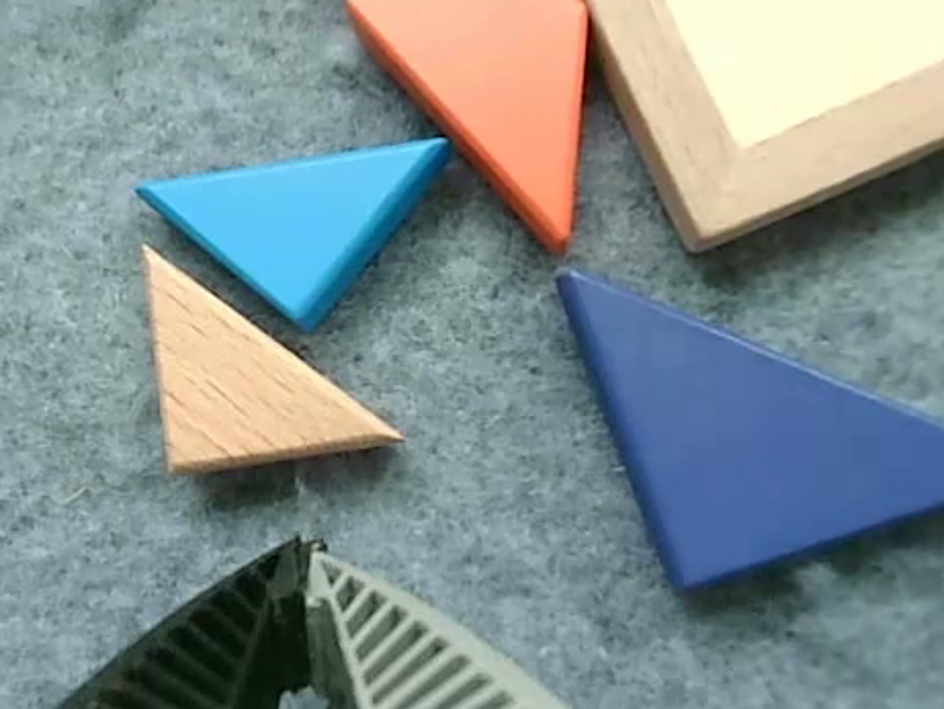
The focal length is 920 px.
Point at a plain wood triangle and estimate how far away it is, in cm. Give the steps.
Pixel: (236, 373)
Opposite edges: (179, 471), (274, 340)
Span in pixels = √((274 - 179)² + (471 - 340)²) = 162 px
Physical span ≈ 2.3 cm
Depth = focal length × physical span / span in pixels = 920 × 2.3 / 162 = 13.1 cm
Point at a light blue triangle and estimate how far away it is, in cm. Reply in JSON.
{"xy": [306, 218], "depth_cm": 13.4}
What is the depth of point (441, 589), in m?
0.136
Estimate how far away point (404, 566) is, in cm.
13.7
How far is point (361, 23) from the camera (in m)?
0.136
